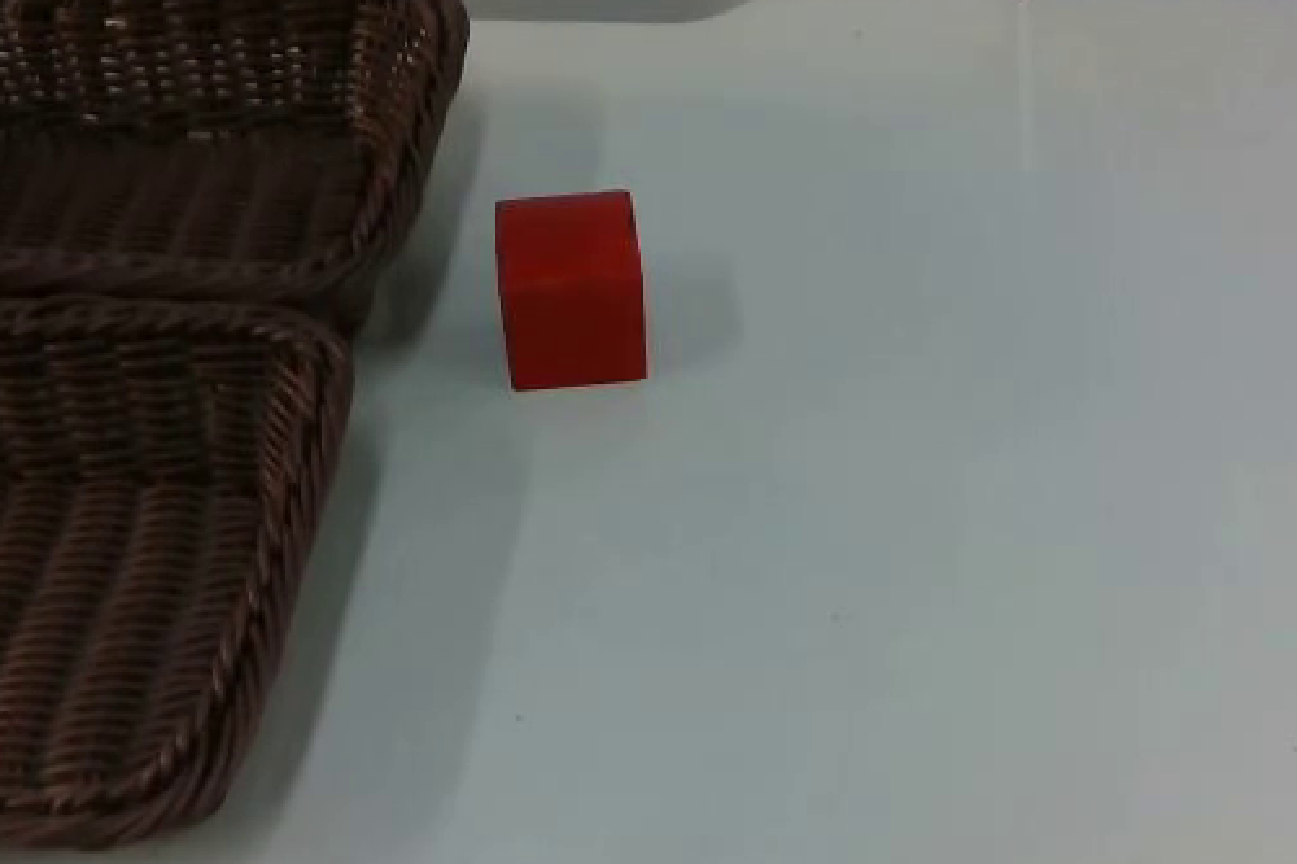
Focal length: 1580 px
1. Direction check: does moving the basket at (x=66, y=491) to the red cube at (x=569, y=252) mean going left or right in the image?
right
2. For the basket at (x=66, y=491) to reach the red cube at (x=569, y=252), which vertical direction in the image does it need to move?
up
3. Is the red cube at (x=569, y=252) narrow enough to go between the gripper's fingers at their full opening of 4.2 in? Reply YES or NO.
YES.
